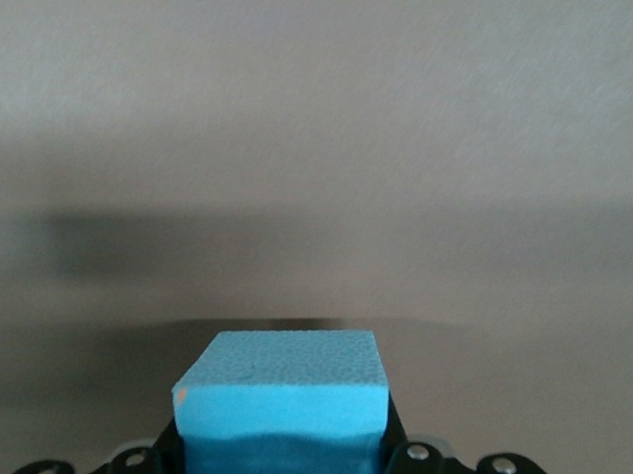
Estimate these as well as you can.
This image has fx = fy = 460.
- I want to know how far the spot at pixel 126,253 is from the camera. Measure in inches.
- about 8.3 in
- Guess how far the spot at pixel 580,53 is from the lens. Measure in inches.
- about 7.4 in
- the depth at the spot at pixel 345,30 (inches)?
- about 7.5 in
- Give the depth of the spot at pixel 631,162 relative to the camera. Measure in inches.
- about 7.6 in
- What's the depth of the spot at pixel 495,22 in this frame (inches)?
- about 7.3 in
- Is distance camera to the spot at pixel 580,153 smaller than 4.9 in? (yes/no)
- no
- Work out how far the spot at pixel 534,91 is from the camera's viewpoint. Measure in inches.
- about 7.5 in
